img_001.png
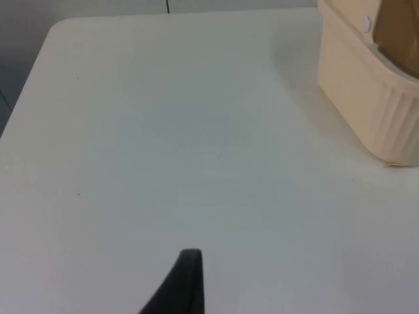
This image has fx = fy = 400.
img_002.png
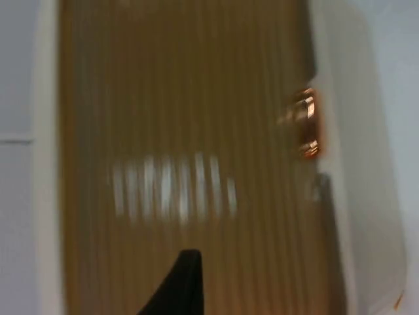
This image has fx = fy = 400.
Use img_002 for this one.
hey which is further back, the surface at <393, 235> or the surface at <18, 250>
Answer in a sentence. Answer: Out of the surface at <393, 235> and the surface at <18, 250>, the one further from the camera is the surface at <18, 250>.
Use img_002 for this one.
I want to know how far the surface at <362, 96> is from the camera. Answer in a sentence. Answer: The surface at <362, 96> is at a depth of 0.362 m.
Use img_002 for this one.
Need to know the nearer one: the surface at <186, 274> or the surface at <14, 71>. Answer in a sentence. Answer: In the comparison between the surface at <186, 274> and the surface at <14, 71>, the closer to the camera is the surface at <186, 274>.
